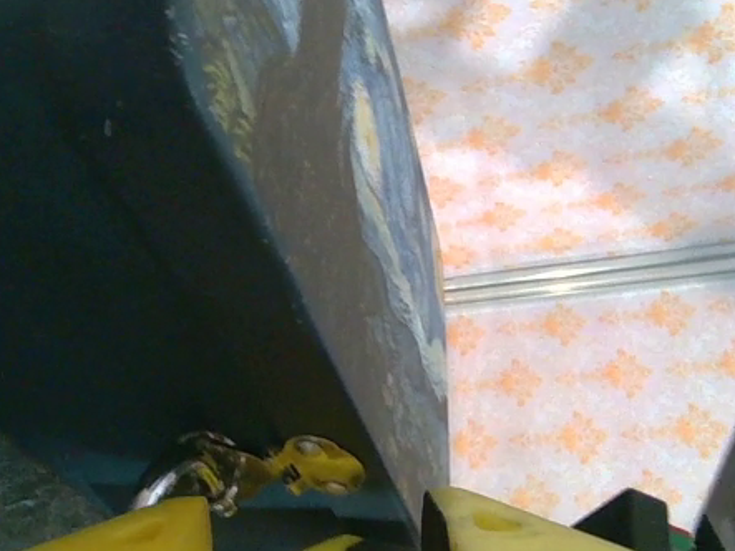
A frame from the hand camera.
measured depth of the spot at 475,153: 66 cm
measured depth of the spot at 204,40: 6 cm
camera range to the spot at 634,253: 82 cm
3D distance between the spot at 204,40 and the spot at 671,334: 84 cm
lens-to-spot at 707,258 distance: 81 cm
